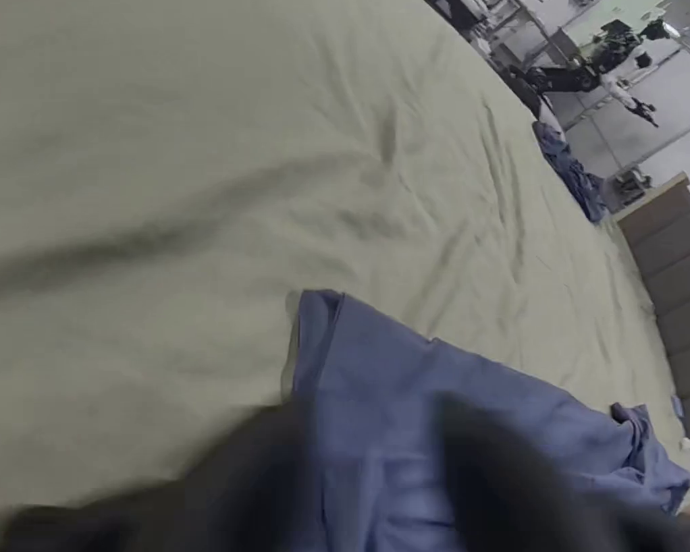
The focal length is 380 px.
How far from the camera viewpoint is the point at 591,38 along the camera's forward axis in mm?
2211

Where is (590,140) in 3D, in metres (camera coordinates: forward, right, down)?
(2.911, 2.275, -1.218)

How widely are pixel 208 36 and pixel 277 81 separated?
6.0 centimetres

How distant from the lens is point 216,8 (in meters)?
0.238

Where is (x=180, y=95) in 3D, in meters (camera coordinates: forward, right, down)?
(0.187, -0.095, -0.098)

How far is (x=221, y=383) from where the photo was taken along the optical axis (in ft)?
0.477

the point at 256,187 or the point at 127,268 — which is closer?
the point at 127,268

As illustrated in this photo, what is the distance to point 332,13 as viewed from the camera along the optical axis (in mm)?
372

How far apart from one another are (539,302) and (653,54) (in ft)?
13.410

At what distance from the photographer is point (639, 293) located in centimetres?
97.3

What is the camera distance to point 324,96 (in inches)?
10.99

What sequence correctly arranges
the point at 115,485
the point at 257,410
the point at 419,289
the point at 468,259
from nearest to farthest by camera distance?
1. the point at 115,485
2. the point at 257,410
3. the point at 419,289
4. the point at 468,259

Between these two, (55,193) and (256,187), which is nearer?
(55,193)

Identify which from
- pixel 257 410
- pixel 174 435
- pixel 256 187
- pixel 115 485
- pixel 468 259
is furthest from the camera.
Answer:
pixel 468 259

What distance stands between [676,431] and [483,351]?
99.3 cm

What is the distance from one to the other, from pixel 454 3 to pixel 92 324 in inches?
168.04

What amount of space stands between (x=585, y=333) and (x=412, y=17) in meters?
0.636

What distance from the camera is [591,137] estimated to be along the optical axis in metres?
2.910

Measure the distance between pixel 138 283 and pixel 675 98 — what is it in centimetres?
379.1

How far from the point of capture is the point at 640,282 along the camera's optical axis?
1.092 m

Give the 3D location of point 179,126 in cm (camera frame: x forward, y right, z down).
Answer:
(17.9, -8.8, -7.5)

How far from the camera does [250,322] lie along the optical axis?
0.542ft

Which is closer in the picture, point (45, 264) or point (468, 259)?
point (45, 264)
